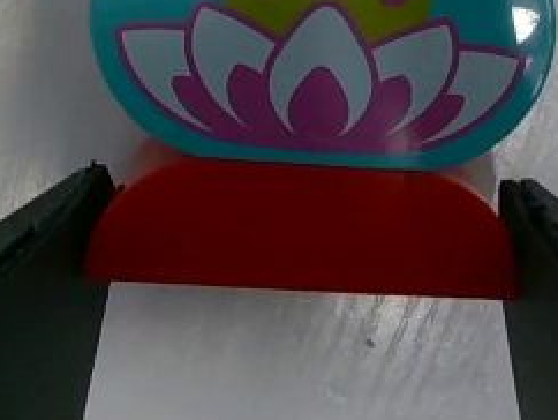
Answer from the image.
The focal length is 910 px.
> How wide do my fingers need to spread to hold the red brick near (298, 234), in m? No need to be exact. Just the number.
0.02
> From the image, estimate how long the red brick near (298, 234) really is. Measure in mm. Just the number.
57
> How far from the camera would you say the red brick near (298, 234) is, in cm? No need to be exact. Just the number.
13
